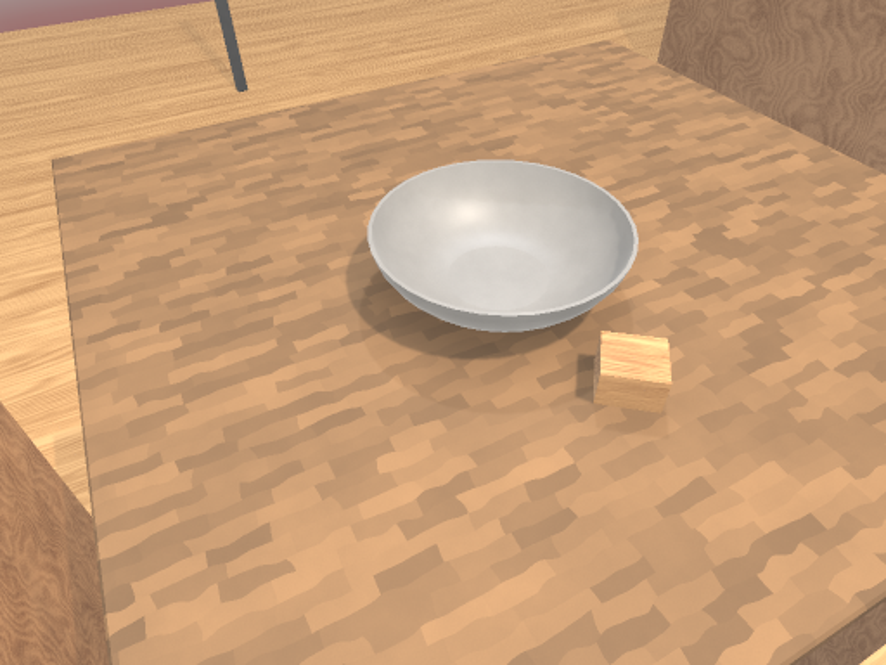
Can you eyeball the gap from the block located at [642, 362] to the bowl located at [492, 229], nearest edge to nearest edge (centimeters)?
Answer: approx. 1.7 cm
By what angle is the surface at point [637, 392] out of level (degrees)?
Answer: approx. 90°
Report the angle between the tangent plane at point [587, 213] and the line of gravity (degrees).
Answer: approx. 35°
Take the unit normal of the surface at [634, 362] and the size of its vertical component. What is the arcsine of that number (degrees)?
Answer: approx. 90°
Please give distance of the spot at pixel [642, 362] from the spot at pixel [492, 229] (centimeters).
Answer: approx. 19.6 cm
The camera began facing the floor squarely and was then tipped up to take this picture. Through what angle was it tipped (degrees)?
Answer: approx. 46°
